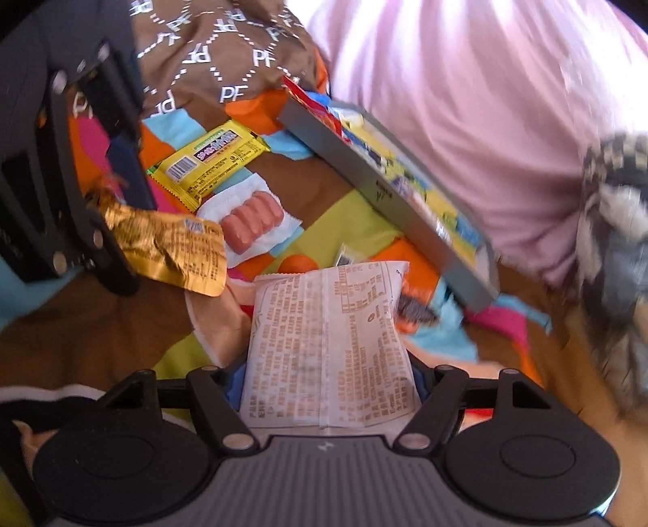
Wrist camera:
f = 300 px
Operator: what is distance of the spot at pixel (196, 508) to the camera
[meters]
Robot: 0.034 m
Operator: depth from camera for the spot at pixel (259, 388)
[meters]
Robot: 0.104 m
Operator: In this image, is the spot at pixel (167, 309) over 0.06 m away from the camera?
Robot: yep
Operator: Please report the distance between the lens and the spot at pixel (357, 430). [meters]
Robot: 0.088 m
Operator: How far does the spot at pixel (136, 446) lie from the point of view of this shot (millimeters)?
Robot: 44 mm
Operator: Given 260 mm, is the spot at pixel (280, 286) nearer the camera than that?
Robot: yep
